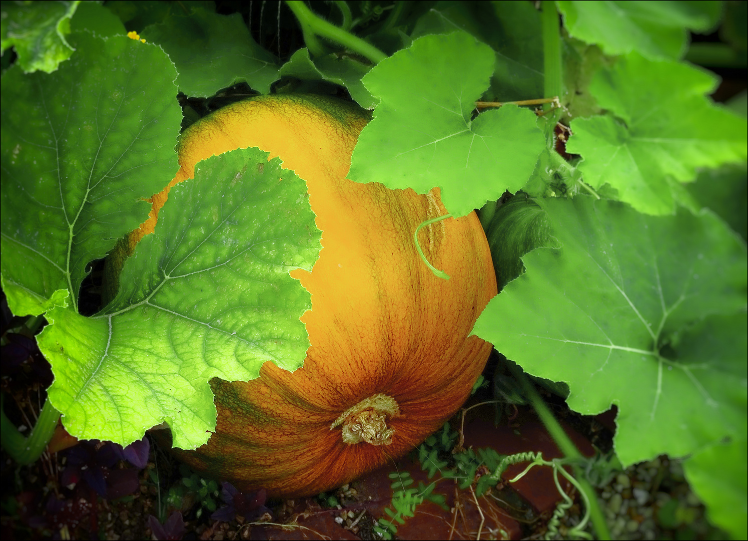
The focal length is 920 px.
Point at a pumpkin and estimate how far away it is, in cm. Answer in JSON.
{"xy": [353, 313], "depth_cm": 78.7}
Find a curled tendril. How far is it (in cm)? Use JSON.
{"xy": [421, 252], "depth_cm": 80.4}
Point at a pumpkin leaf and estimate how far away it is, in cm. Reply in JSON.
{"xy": [190, 306], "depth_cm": 76.1}
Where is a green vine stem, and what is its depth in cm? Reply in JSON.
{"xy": [566, 452], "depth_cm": 78.2}
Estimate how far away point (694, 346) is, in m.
0.672
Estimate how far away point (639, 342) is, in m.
0.700
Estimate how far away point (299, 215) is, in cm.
74.7
